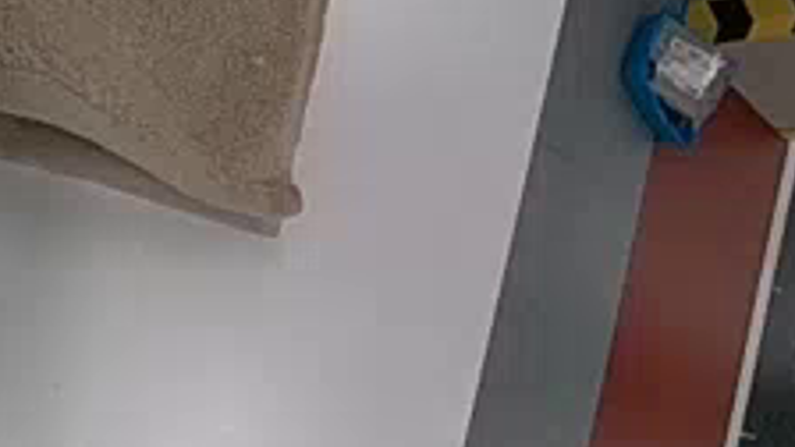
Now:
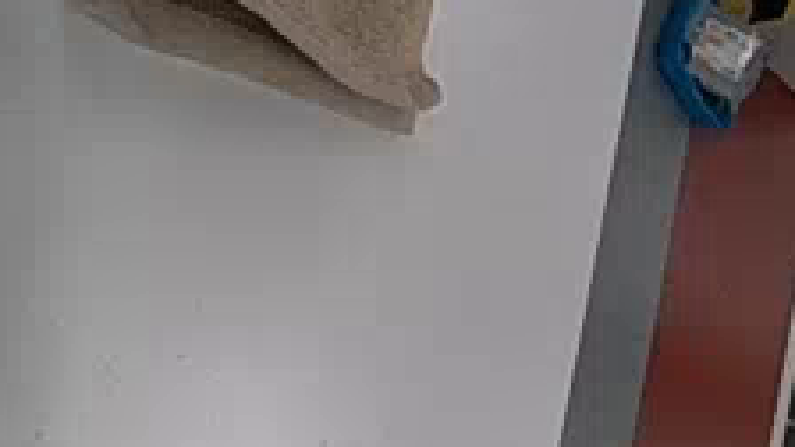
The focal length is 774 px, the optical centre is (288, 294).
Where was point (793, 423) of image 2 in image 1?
[747, 436]
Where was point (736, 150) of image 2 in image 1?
[698, 167]
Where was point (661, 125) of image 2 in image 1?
[624, 140]
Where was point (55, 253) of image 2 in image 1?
out of view
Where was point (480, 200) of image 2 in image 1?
[377, 232]
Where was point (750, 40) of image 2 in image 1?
[713, 60]
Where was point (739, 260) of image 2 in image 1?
[699, 275]
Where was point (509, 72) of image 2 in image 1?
[410, 108]
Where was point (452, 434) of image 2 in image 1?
out of view
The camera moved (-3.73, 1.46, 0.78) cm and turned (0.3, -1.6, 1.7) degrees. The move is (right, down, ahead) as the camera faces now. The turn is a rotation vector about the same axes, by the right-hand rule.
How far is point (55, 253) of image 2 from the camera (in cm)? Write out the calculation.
Same point in image 1: out of view, so can't triangulate
Estimated depth ≈ 24.0 cm
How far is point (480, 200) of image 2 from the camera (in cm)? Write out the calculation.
Same point in image 1: (377, 232)
Lens distortion: small
Without the rotation = (377, 232) rotated by (-0.3, 1.6, -1.7) degrees = (397, 233)
Parallax in x = 397 - 480 = -83 px
Pixels from centre = 397 - 288 = 109 px
Depth = (focal length * move right - pixels from centre * move ahead) / parallax = (774 * (-3.73) - 109 * 0.78) / (-83) = (-2887.02 - 85.02) / (-83) = -2972.04 / (-83) = 35.8 cm
